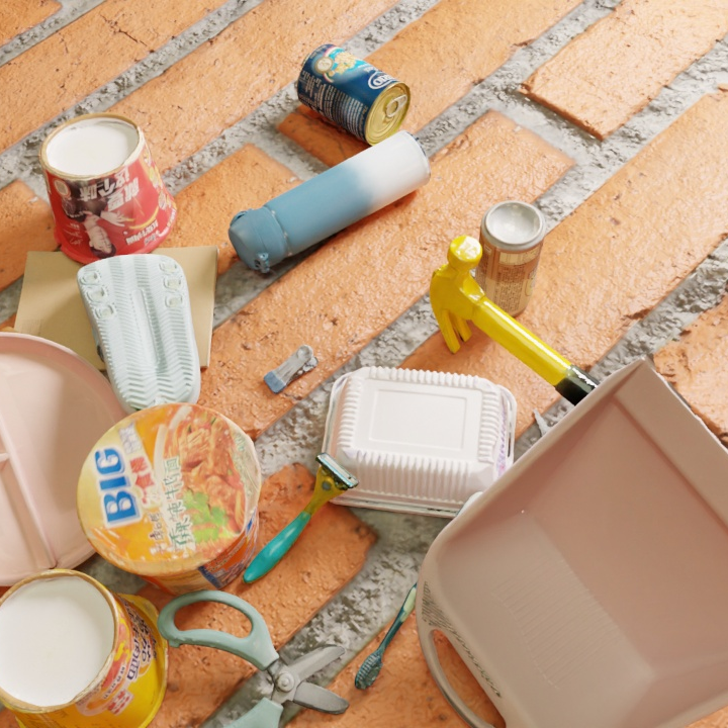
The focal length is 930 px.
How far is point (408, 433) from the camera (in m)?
0.80
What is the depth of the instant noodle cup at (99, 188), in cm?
98.1
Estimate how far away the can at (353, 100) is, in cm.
104.5
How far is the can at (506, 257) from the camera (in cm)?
88.1
